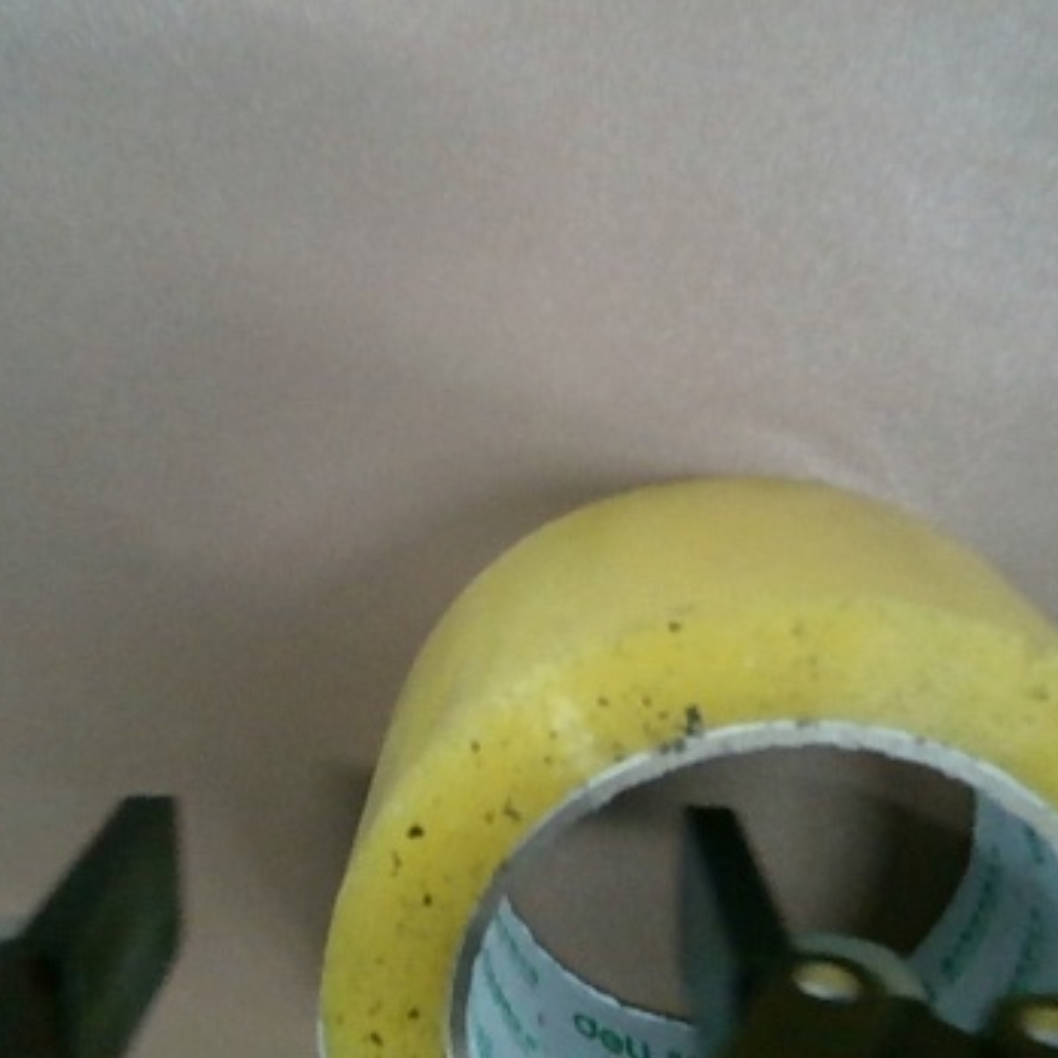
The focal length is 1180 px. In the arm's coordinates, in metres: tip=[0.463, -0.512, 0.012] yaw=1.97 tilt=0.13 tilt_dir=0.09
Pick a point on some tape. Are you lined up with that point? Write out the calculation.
Tape: pixel (670, 627)
Where the gripper would land: (428, 896)
Error right in the picture ≈ 0.030 m
Error up in the picture ≈ 0.053 m
Picture right, in the arm's axes = (cos(yaw), sin(yaw)) = (cos(1.97), sin(1.97)) = (-0.389, 0.921)
Picture up, in the arm's axes = (-sin(yaw), cos(yaw)) = (-0.921, -0.389)
Move = error right × picture right + error up × picture up = 0.030 × (-0.389, 0.921) + 0.053 × (-0.921, -0.389) = (-0.060, 0.007) m
Goal = tip + move = (0.463, -0.512) + (-0.060, 0.007) = (0.403, -0.505) m
Distance to move = √((-0.060)² + 0.007²) = 0.060 m
Lined up (within 0.02 m)? 0.060 ≥ 0.02, so no
